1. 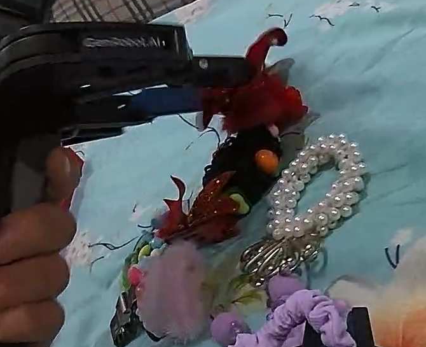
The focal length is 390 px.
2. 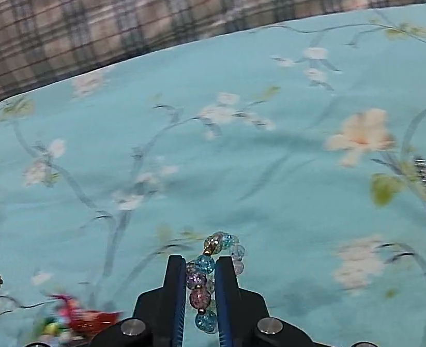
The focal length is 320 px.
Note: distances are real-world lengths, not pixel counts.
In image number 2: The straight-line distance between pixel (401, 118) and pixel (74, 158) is 14.1 inches.
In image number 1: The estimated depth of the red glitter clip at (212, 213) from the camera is 8.8 inches.
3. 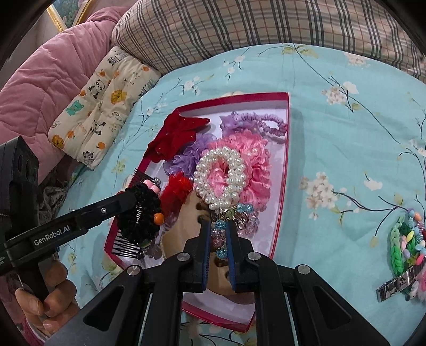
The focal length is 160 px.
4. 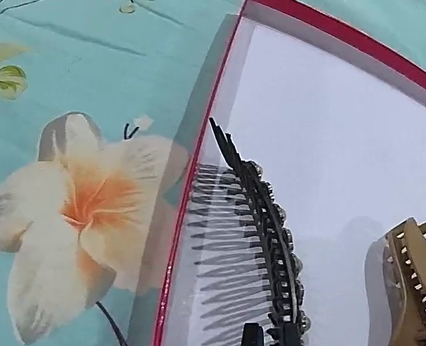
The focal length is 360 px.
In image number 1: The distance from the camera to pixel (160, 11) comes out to 20.9 inches.
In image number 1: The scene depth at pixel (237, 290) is 7.8 inches.
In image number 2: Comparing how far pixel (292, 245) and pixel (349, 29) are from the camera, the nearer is pixel (292, 245).
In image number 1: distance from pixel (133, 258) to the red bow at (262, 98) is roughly 5.8 inches
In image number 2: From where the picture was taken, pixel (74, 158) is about 14.3 inches away.
